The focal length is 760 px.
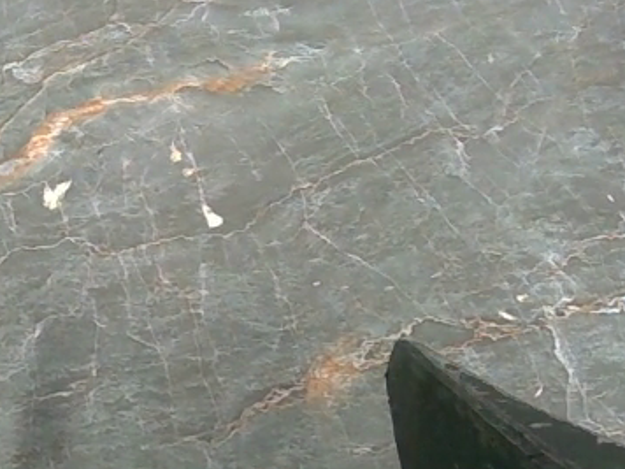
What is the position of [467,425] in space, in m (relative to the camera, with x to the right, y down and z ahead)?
(0.022, 0.028, 0.114)

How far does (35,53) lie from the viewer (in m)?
0.242

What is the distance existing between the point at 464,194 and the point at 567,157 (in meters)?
0.035

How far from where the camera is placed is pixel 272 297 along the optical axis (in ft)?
0.694

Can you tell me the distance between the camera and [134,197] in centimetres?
22.1

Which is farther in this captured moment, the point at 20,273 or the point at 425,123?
the point at 425,123

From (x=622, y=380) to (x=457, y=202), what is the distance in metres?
0.064

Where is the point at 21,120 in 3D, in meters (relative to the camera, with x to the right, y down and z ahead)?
(-0.092, -0.036, 0.230)

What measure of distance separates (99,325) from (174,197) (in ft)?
0.148

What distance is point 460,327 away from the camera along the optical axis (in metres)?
0.214

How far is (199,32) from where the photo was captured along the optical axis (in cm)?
25.2

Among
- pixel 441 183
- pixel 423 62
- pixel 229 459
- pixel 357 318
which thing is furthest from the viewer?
pixel 423 62

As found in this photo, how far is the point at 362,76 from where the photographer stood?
0.250m

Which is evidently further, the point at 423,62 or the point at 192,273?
the point at 423,62

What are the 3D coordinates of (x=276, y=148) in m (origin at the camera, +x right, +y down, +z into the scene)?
(-0.012, -0.026, 0.234)

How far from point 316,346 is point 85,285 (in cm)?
6.7

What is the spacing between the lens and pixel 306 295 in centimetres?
21.3

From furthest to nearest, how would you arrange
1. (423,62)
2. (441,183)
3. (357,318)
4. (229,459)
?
(423,62) > (441,183) > (357,318) > (229,459)

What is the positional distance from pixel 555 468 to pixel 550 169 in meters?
0.161

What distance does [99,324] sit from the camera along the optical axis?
0.664ft

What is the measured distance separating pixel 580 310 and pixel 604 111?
68mm

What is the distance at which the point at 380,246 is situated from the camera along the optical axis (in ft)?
0.731

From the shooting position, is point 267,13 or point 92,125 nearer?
point 92,125
